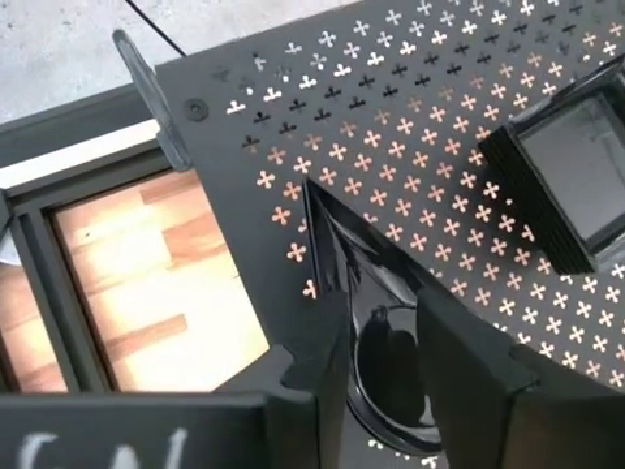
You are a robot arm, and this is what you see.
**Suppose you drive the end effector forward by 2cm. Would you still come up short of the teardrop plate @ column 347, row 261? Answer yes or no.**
Yes.

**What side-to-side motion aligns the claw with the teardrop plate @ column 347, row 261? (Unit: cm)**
1.0cm left.

